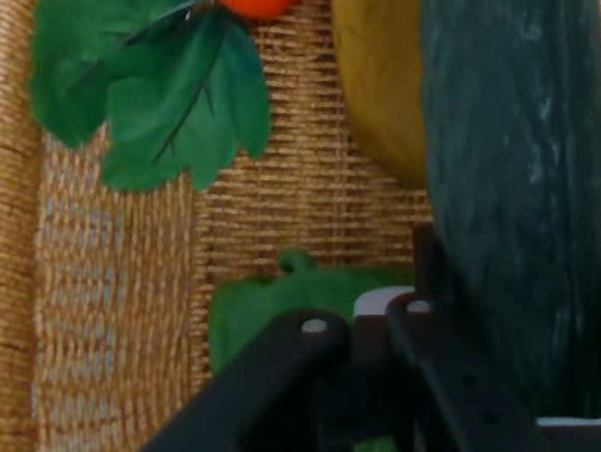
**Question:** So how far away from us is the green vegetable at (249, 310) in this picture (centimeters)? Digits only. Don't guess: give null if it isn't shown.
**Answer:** 28.8

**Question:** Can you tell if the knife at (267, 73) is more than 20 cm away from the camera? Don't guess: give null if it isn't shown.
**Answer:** null

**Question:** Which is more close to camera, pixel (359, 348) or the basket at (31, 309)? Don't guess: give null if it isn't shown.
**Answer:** pixel (359, 348)

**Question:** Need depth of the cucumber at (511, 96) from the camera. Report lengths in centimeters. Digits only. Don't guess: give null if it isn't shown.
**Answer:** 14.9

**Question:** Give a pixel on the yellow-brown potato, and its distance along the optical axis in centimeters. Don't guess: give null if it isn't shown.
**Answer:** (376, 57), 30.0 cm

